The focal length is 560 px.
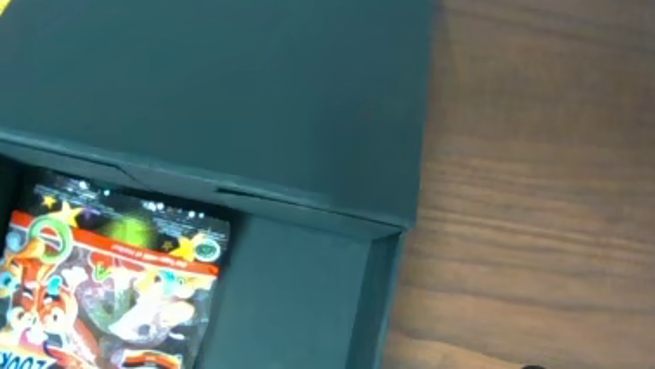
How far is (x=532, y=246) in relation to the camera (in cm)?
30.6

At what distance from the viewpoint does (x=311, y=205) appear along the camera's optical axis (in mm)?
215

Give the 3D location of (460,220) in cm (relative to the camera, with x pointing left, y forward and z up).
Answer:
(-6.8, 30.5, -1.9)

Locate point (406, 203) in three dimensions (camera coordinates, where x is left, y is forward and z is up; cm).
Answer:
(-2.9, 22.2, -0.7)

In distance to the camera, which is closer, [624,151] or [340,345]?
[340,345]

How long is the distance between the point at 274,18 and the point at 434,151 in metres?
0.11

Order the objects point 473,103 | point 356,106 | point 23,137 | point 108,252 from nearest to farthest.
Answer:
point 23,137, point 356,106, point 108,252, point 473,103

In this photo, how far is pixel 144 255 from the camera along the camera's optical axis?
27.3 cm

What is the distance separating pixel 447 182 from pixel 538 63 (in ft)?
0.27

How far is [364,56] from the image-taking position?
0.27m

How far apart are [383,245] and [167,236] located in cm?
10.7

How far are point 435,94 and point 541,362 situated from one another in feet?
0.49

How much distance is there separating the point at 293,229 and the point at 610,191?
0.17 m

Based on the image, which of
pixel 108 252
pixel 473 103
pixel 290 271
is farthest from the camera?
pixel 473 103

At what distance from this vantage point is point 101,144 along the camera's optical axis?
213 mm

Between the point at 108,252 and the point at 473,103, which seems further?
the point at 473,103

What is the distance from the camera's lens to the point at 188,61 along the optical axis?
24.8 centimetres

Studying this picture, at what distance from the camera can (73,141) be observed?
0.21 m

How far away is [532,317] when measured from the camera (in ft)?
0.99

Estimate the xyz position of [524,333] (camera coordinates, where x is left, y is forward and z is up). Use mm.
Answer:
(-99, 299, -77)

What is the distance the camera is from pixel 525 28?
1.058 feet

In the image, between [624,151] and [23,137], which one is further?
[624,151]

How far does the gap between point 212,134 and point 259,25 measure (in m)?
0.07
